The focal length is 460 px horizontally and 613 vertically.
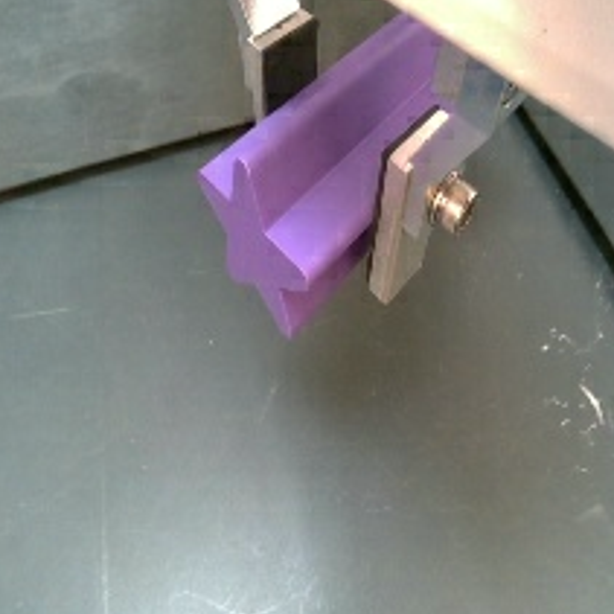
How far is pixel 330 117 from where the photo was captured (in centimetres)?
13.0

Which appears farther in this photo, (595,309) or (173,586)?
(595,309)

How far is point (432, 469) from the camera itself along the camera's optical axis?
187 mm

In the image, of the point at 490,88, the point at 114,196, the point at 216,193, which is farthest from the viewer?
the point at 114,196

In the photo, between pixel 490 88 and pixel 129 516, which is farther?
pixel 129 516

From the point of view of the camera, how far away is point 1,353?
0.219 meters

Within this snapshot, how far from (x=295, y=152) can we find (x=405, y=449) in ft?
0.363

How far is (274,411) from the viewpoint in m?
0.201

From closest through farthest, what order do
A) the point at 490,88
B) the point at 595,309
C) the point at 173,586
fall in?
1. the point at 490,88
2. the point at 173,586
3. the point at 595,309

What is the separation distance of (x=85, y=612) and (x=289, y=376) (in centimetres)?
10.5

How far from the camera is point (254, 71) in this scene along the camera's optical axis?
0.139 m

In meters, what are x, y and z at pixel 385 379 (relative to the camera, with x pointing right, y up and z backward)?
(0.035, -0.025, -0.205)

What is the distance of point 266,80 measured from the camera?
13.8cm

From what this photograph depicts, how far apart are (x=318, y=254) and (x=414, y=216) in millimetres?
25

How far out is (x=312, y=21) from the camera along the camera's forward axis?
140 millimetres

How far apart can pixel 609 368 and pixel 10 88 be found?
323 mm

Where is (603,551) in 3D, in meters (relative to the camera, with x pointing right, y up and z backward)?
(0.112, -0.069, -0.171)

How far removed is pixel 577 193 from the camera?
0.243 metres

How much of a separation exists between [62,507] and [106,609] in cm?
3.8

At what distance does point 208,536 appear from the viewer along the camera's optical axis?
0.179 metres

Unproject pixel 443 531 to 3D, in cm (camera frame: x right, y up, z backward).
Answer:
(5.3, -6.5, -17.6)

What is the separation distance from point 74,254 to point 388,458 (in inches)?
7.16

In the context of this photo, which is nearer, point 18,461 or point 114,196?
point 18,461
